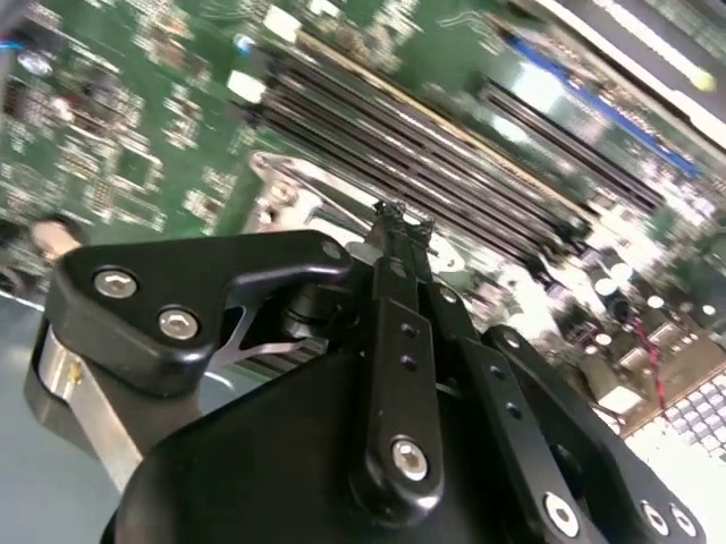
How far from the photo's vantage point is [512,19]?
0.402ft

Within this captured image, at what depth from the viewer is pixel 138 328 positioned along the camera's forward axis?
0.067 m

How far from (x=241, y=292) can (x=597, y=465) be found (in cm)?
7.7

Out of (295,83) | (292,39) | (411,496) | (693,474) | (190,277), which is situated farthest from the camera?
(693,474)

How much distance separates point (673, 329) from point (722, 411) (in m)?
0.038

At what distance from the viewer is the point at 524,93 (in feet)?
0.543

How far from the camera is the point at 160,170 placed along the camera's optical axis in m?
0.186

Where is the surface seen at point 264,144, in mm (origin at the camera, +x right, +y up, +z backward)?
(-38, 50, -179)

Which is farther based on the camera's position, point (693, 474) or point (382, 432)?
point (693, 474)

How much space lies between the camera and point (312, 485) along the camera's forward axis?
0.061 metres

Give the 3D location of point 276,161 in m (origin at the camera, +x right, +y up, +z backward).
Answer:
(-0.034, 0.043, -0.181)

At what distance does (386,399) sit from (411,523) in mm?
18

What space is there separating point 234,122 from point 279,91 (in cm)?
2.4

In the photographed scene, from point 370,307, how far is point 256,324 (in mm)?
27

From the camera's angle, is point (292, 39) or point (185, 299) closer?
point (185, 299)

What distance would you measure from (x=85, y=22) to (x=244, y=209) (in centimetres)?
8.6

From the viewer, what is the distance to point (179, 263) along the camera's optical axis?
0.083 metres

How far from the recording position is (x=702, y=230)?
195 millimetres

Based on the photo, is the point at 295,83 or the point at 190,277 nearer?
the point at 190,277

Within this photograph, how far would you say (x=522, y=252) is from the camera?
0.656ft

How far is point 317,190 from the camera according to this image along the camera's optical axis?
0.605ft

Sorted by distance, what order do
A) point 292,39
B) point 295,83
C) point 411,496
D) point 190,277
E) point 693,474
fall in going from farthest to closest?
point 693,474, point 295,83, point 292,39, point 190,277, point 411,496

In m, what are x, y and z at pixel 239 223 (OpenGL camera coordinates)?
(-0.053, 0.020, -0.199)
